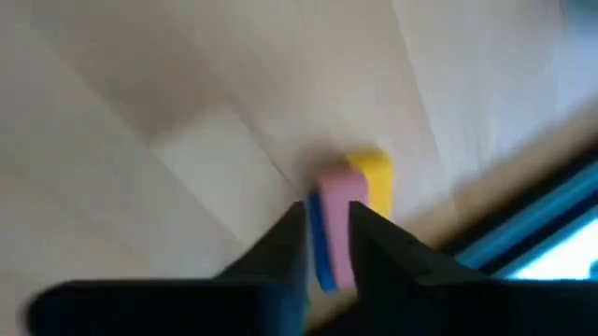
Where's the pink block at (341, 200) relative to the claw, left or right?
I'm going with right.
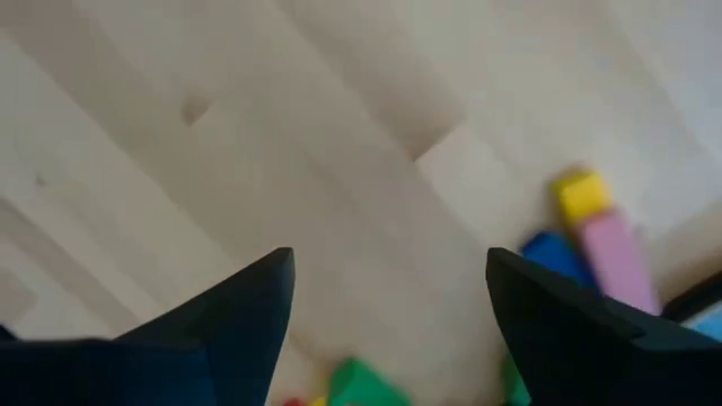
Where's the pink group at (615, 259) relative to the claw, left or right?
I'm going with right.
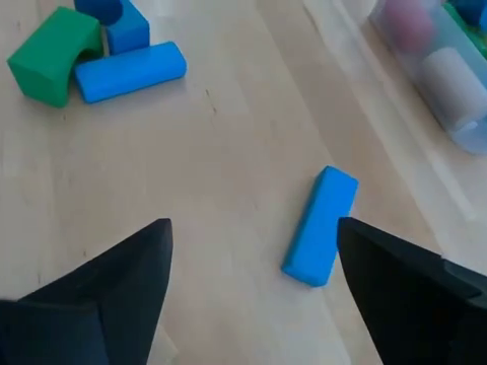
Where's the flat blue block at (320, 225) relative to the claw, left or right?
I'm going with right.
